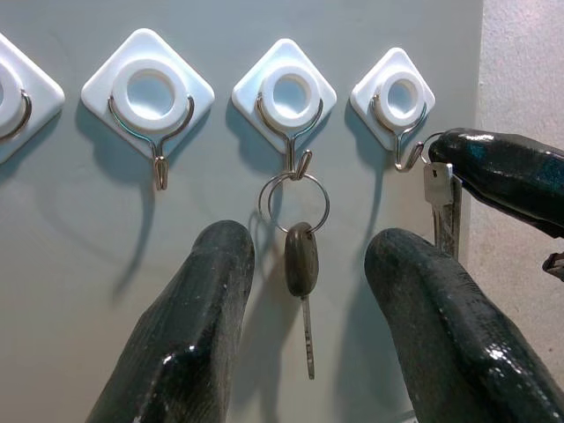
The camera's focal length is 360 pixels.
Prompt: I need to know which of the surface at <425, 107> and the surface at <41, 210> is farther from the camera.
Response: The surface at <425, 107>

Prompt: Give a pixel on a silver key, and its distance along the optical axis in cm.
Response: <442, 205>, 17.0 centimetres

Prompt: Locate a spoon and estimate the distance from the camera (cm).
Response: I can't tell, because I don't see any spoon.

